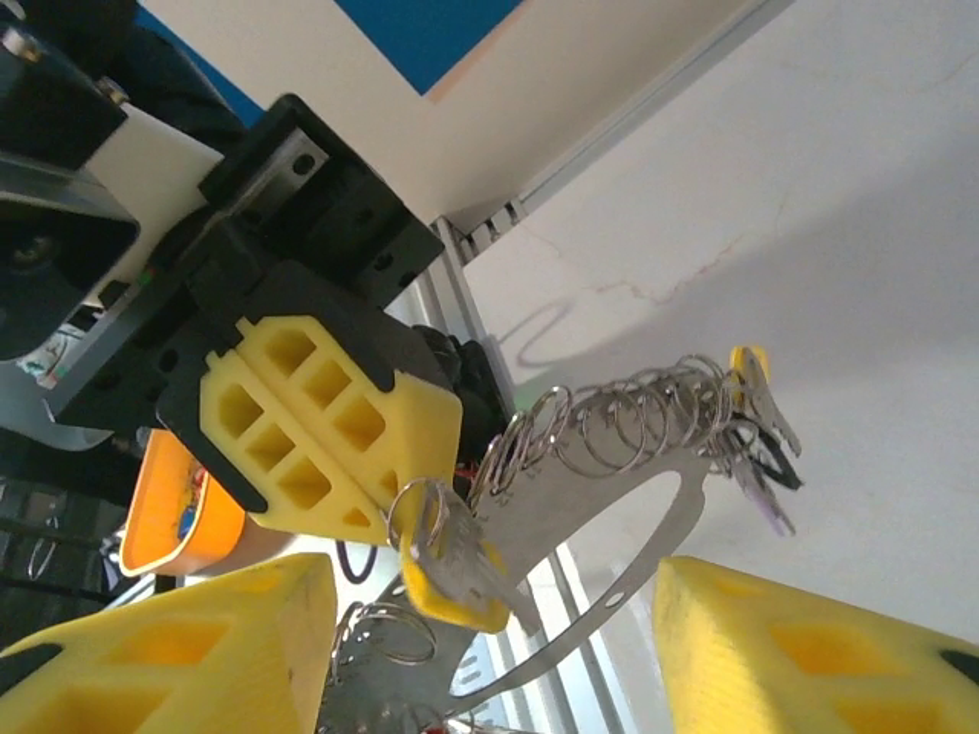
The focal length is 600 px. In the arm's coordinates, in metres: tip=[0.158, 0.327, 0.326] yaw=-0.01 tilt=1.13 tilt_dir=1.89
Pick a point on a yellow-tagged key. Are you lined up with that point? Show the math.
Yellow-tagged key: pixel (452, 574)
Going straight down, the gripper lands at: (835, 697)
Gap right in the image ≈ -0.033 m
Gap up in the image ≈ 0.012 m
Image right, in the arm's axes = (cos(yaw), sin(yaw)) = (cos(-0.01), sin(-0.01)) = (1.000, -0.010)
Image up, in the arm's axes = (-sin(yaw), cos(yaw)) = (0.010, 1.000)
Move = gap right · image right + gap up · image up = -0.033 · (1.000, -0.010) + 0.012 · (0.010, 1.000) = (-0.033, 0.012) m
Goal = tip + move = (0.158, 0.327) + (-0.033, 0.012) = (0.125, 0.339) m
Length of the move = √((-0.033)² + 0.012²) = 0.035 m
Lined up (within 0.02 m)? 0.035 ≥ 0.02, so no
